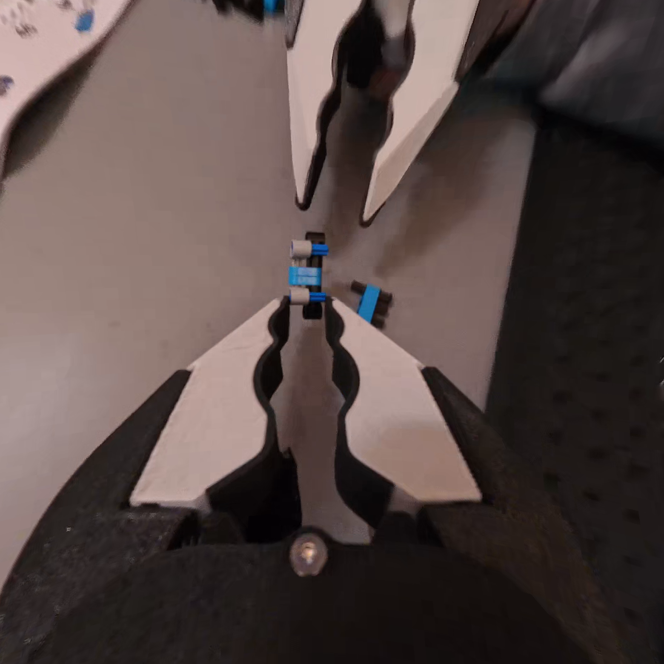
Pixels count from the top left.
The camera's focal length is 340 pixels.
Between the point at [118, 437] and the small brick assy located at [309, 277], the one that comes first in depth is the point at [118, 437].
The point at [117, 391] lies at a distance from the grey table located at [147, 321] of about 3.5 centimetres.
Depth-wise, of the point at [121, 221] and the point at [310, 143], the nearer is the point at [310, 143].
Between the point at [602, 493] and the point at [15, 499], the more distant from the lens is the point at [602, 493].
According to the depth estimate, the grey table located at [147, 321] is 16.4 centimetres from the camera.
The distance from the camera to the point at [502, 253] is 23.7 centimetres.
